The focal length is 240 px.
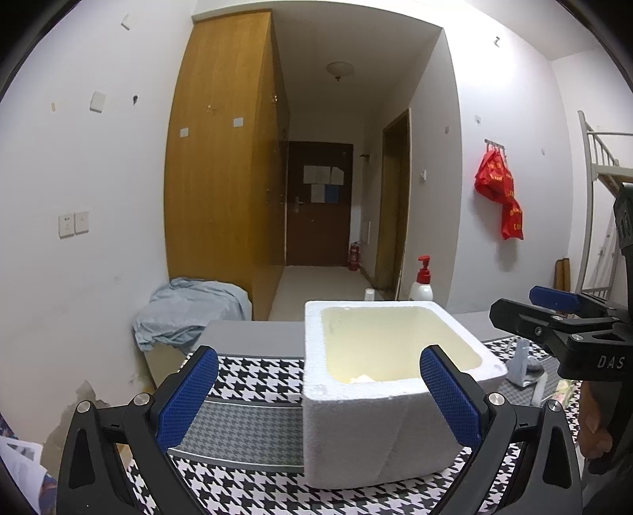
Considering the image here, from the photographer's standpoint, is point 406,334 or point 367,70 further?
point 367,70

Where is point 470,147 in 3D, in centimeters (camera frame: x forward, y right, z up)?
(117.7, 97.9, 82.4)

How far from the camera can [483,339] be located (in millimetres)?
497

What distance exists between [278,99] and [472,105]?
5.977ft

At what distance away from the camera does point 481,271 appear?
4.639 ft

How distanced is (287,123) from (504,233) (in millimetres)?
3177

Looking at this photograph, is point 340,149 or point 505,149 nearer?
point 505,149

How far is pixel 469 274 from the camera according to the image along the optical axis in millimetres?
1416

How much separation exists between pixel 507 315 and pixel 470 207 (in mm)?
1522

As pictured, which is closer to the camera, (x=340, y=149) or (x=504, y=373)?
(x=504, y=373)

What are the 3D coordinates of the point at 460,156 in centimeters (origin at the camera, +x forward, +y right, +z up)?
(122.1, 90.0, 75.5)

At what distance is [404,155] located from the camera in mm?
2090

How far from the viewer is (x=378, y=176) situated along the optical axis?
2.87m

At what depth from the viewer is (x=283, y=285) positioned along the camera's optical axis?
312.0cm

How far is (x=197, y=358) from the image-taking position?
0.09m

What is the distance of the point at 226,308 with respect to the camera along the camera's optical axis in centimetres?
120.4

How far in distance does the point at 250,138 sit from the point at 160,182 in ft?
2.04

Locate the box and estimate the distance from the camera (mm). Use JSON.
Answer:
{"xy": [396, 436], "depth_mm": 161}
